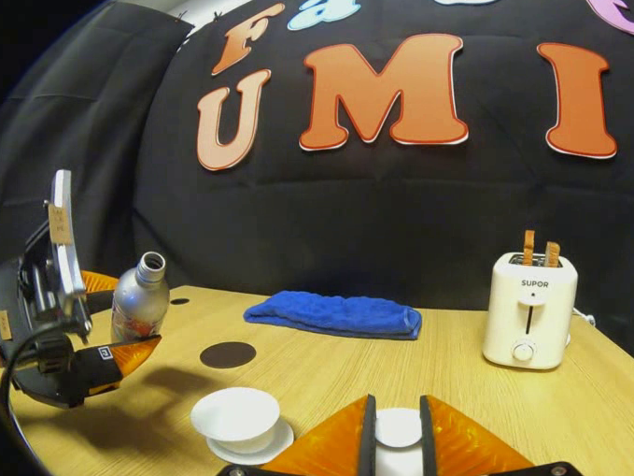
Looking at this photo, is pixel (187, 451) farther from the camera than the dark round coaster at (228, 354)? No
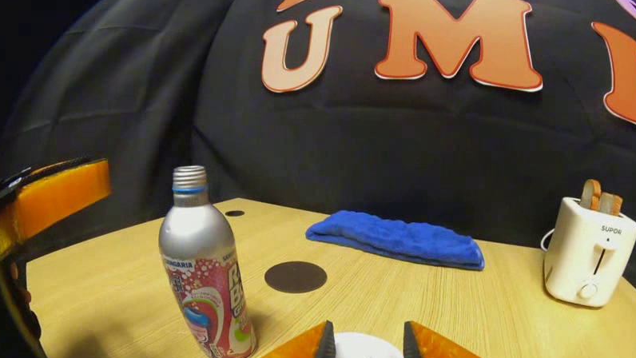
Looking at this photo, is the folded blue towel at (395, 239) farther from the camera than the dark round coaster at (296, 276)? Yes
